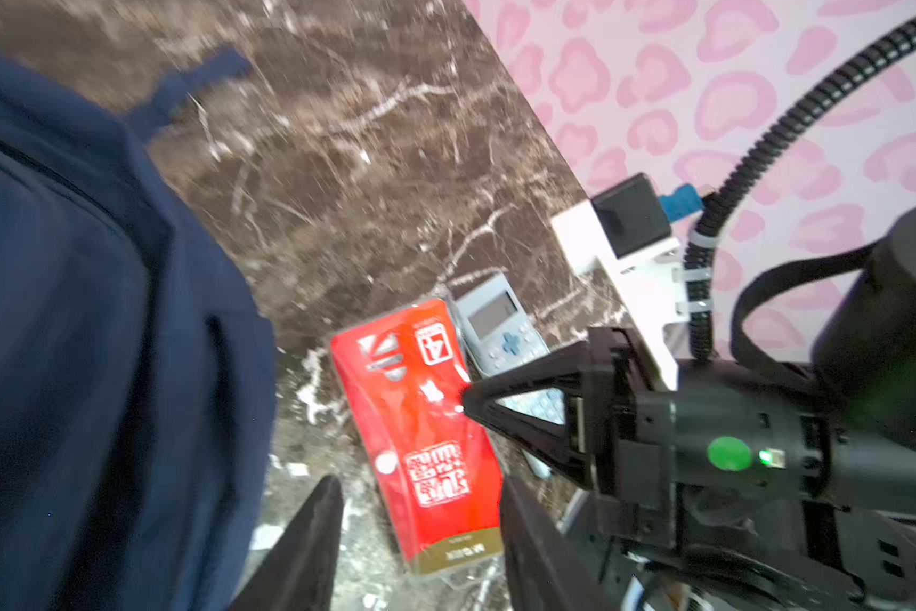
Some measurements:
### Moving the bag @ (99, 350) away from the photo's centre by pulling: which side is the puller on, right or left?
left

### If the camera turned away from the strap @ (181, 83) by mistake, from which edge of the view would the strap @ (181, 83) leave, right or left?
left

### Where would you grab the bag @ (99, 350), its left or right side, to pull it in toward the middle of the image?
right

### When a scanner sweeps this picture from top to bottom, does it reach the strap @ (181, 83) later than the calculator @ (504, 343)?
no

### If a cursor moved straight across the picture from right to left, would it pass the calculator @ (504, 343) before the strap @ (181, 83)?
yes

